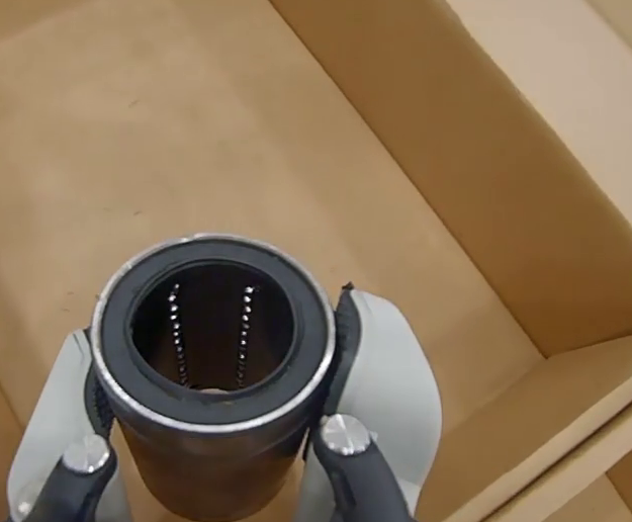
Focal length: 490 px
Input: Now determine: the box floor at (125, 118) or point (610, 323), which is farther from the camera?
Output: box floor at (125, 118)
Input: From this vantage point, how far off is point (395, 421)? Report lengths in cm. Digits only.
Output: 9.6
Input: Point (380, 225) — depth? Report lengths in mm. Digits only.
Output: 228
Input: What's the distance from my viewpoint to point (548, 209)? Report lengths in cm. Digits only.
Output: 19.2
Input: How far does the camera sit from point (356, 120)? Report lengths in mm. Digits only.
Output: 248
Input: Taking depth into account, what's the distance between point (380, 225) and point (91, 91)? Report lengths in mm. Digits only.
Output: 148
